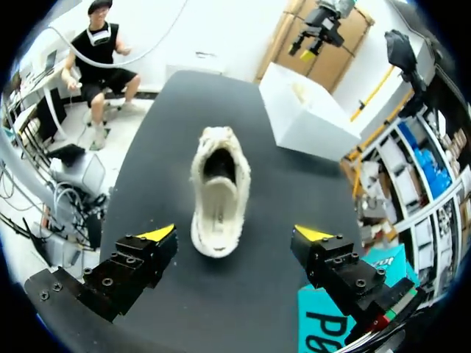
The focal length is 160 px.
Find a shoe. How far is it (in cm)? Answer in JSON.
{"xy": [218, 191], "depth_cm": 24.0}
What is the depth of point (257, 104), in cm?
53.7
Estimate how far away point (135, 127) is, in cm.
119.0
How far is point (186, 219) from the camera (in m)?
0.262
